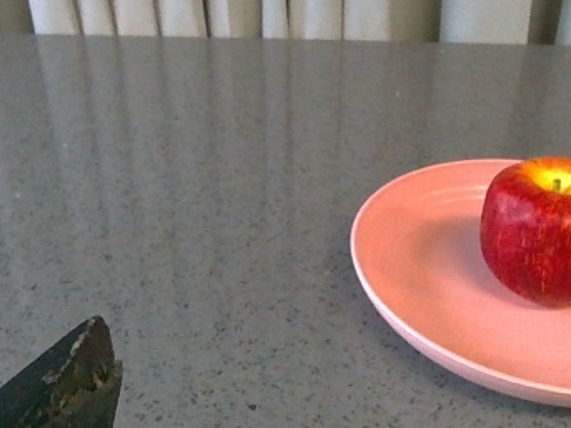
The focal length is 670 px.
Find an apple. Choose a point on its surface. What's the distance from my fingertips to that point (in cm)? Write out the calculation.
Where the fingertips would meet: at (378, 326), depth: about 10.2 cm
Apple: at (555, 230), depth: about 30.2 cm
Forward = object depth - fingertip depth = 30.2 - 10.2 = 20.0 cm
Right of the fingertips: about 9.8 cm
Down from the fingertips: about -0.1 cm
Total distance = sqrt(forward^2 + right^2 + down^2) = sqrt(20.0^2 + 9.8^2 + (-0.1)^2) = 22.3 cm
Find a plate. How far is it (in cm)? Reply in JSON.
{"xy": [455, 293], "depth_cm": 34.9}
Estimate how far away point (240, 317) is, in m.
0.34
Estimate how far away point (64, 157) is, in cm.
48.9
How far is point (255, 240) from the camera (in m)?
0.40
